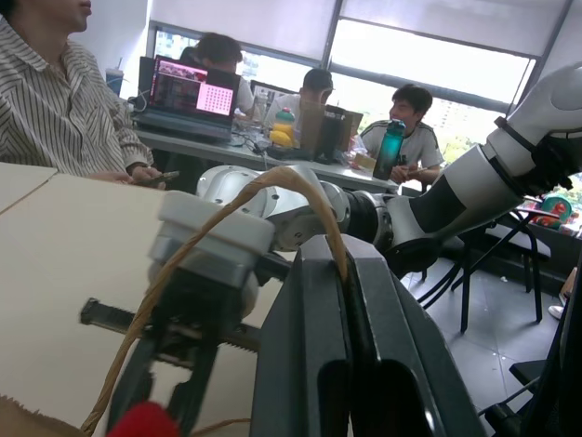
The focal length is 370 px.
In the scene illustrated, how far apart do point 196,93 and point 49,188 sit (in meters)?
0.968

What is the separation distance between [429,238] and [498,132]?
111mm

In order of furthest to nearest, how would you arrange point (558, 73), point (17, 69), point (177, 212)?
1. point (17, 69)
2. point (558, 73)
3. point (177, 212)

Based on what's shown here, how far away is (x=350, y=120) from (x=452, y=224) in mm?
1154

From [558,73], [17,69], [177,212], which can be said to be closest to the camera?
[177,212]

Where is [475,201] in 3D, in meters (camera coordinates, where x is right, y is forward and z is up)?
(0.164, 0.326, 0.015)

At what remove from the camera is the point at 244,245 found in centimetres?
18.0

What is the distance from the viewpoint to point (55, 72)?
858mm

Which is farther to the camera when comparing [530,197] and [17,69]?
[17,69]

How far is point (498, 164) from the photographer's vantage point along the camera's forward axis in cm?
31.2

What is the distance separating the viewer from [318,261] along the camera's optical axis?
2.96 inches

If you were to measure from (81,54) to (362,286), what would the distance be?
110.2 centimetres

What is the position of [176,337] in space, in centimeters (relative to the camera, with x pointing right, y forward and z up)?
(-5.8, 18.5, -6.0)

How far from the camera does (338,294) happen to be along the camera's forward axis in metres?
0.067

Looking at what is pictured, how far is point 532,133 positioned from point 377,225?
14.6cm

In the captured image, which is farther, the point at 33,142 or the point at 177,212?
the point at 33,142

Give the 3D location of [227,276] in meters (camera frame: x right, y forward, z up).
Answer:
(-0.031, 0.181, -0.029)

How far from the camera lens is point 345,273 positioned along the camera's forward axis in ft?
0.243

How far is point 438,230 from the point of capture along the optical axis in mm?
345

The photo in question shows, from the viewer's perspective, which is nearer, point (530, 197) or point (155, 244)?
point (155, 244)

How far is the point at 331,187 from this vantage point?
34.1 cm

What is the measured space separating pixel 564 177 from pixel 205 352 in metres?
0.295

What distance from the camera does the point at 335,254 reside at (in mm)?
76
